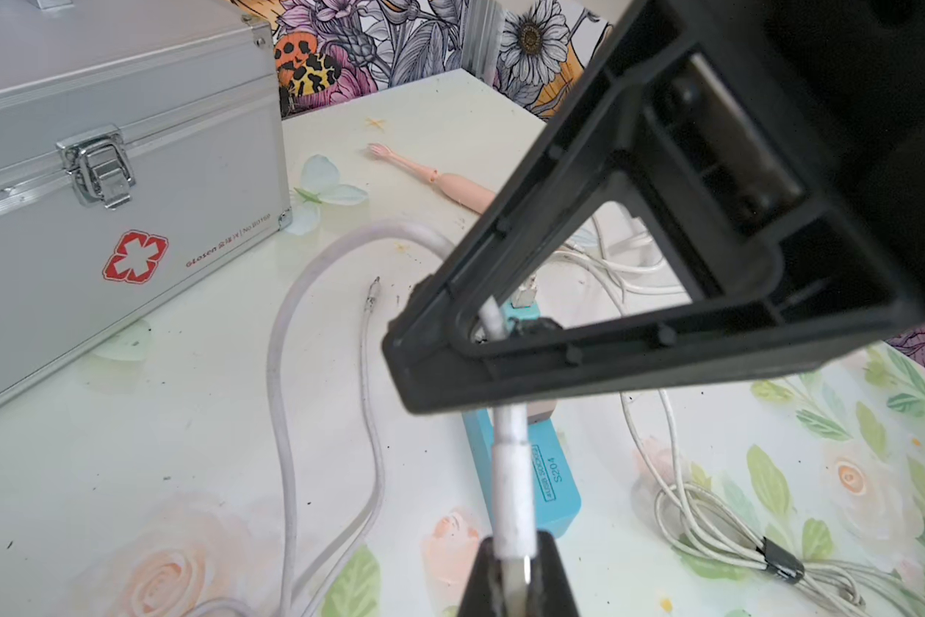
Compute the distance along the gripper's forward axis from the finger tips to the silver case located at (20, 165).
around 7.0 inches
pointing at the silver case located at (20, 165): required horizontal and vertical move
left 9.6 inches / up 1.1 inches
